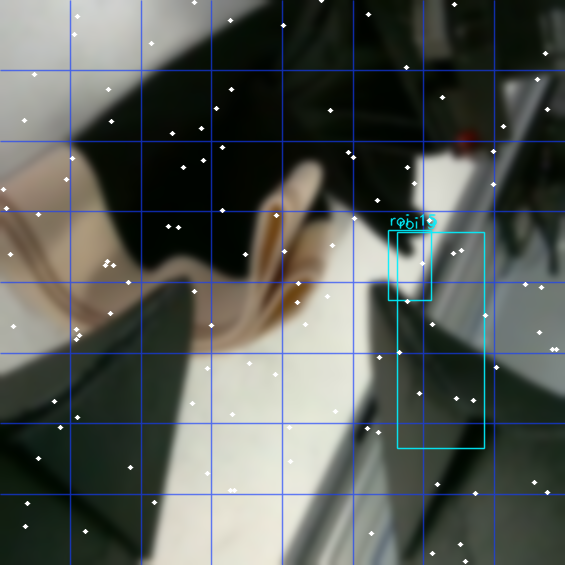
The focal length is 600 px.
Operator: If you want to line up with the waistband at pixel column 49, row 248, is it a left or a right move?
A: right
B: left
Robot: B
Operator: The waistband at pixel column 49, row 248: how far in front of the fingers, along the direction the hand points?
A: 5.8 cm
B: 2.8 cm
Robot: B
